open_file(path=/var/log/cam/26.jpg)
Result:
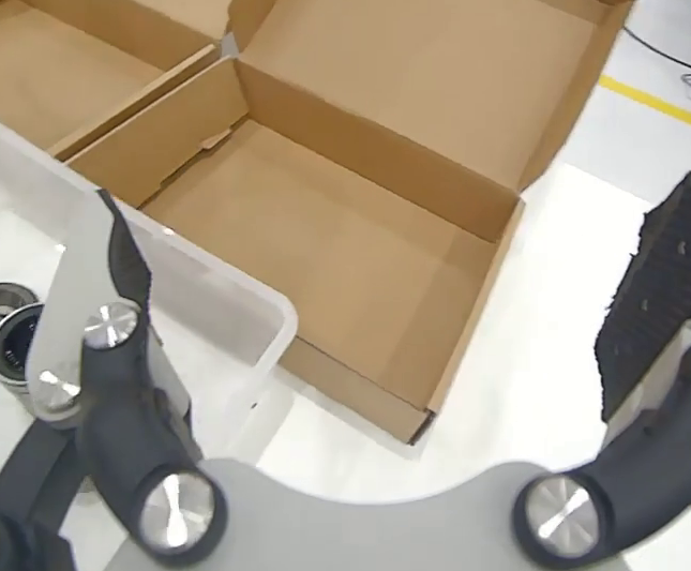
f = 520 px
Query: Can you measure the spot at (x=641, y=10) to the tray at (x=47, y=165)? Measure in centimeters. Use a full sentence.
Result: The distance separating the spot at (x=641, y=10) and the tray at (x=47, y=165) is roughly 212.1 cm.
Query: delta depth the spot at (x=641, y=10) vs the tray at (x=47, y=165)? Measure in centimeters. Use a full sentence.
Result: The additional distance from the camera to the spot at (x=641, y=10), beyond the tray at (x=47, y=165), is 133.0 cm.
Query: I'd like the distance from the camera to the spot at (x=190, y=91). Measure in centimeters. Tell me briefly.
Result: The spot at (x=190, y=91) sits 45.4 cm from the camera.
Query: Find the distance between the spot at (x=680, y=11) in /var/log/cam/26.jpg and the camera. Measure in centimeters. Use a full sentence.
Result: Looking through the camera, the spot at (x=680, y=11) in /var/log/cam/26.jpg is about 172.8 cm away.
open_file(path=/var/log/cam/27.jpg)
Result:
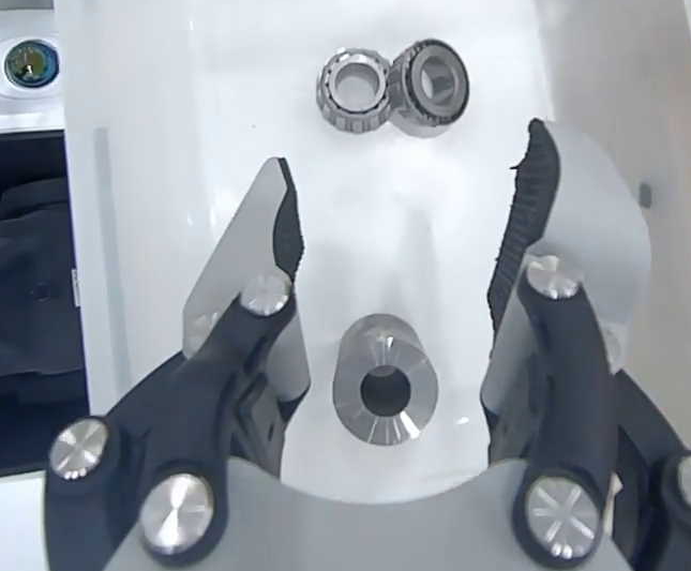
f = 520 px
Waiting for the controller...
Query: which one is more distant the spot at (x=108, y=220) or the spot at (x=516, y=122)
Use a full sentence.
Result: Of the spot at (x=108, y=220) and the spot at (x=516, y=122), the one farther from the camera is the spot at (x=516, y=122).
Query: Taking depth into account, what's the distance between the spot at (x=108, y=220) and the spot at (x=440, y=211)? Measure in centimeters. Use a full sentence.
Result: The estimated distance from the spot at (x=440, y=211) to the spot at (x=108, y=220) is 13.9 cm.
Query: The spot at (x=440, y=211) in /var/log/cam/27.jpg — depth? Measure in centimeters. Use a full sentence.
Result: The spot at (x=440, y=211) in /var/log/cam/27.jpg appears at a camera distance of 23.4 cm.
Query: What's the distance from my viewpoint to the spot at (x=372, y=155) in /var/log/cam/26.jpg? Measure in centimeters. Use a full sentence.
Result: The camera is separated from the spot at (x=372, y=155) in /var/log/cam/26.jpg by 48.0 cm.
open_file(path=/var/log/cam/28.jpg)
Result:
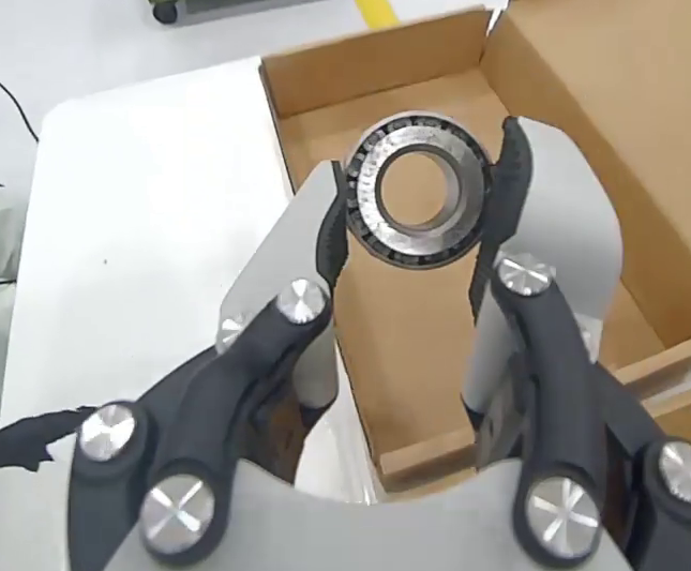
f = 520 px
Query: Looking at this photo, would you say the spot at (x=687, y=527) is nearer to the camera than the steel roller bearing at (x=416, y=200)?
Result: Yes
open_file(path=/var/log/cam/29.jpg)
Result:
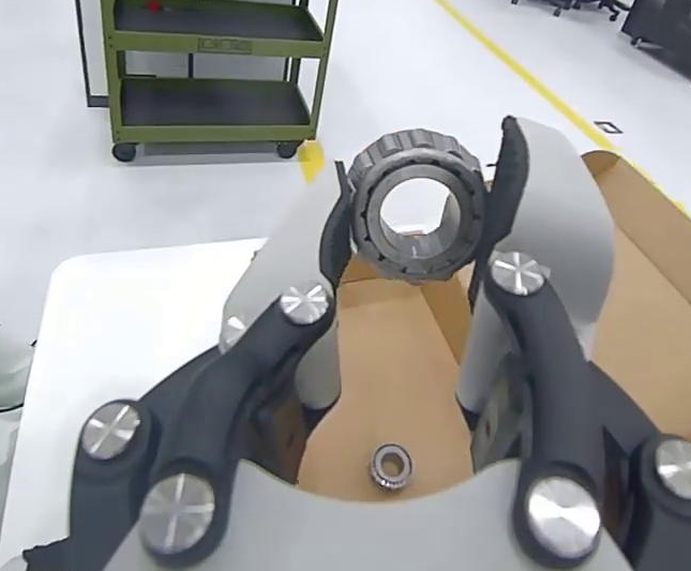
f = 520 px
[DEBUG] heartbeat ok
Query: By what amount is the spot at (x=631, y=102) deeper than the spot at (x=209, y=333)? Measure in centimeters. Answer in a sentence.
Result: The distance from the camera to the spot at (x=631, y=102) minus the distance to the spot at (x=209, y=333) comes out to 148.8 cm.
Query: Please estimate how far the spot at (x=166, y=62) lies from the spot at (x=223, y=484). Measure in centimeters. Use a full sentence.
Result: The estimated distance from the spot at (x=223, y=484) to the spot at (x=166, y=62) is 184.7 cm.
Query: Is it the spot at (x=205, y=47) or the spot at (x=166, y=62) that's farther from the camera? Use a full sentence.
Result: Comparing the spot at (x=166, y=62) and the spot at (x=205, y=47), the more distant object is the spot at (x=166, y=62).
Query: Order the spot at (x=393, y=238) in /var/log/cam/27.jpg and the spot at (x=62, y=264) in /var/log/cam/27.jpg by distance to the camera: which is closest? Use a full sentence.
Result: Comparing the spot at (x=393, y=238) in /var/log/cam/27.jpg and the spot at (x=62, y=264) in /var/log/cam/27.jpg, the smaller distance from the camera belongs to the spot at (x=393, y=238) in /var/log/cam/27.jpg.
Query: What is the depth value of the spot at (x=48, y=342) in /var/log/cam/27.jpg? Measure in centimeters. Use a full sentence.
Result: The range from the camera to the spot at (x=48, y=342) in /var/log/cam/27.jpg is 58.0 cm.
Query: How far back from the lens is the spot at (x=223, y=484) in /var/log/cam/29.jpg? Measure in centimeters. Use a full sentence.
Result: In camera coordinates, the spot at (x=223, y=484) in /var/log/cam/29.jpg has a depth of 7.0 cm.
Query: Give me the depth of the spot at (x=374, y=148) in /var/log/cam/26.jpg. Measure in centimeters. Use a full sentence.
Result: The distance between the lens and the spot at (x=374, y=148) in /var/log/cam/26.jpg is 47.3 cm.
